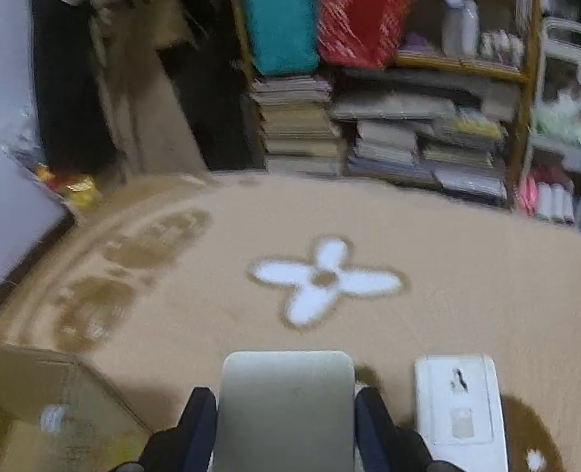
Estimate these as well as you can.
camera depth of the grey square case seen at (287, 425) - 4.4 inches
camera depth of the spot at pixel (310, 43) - 31.5 inches
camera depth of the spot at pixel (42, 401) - 6.0 inches
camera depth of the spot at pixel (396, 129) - 36.4 inches
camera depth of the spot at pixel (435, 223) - 12.9 inches
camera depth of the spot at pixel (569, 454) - 6.1 inches
